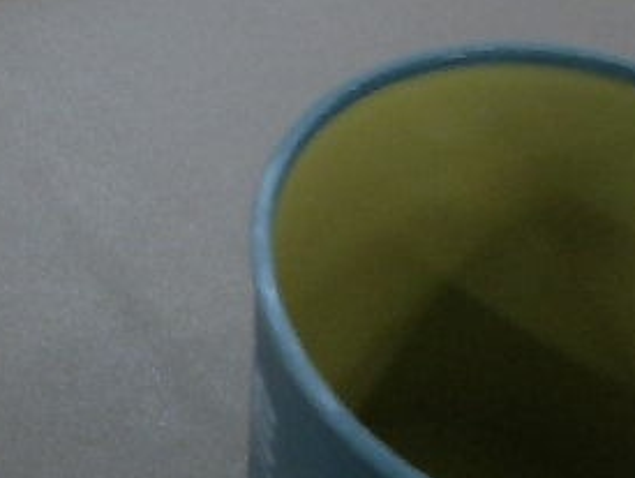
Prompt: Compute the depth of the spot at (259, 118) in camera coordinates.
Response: 288 millimetres

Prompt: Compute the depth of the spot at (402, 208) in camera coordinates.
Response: 173 millimetres

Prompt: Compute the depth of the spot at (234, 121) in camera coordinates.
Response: 286 millimetres

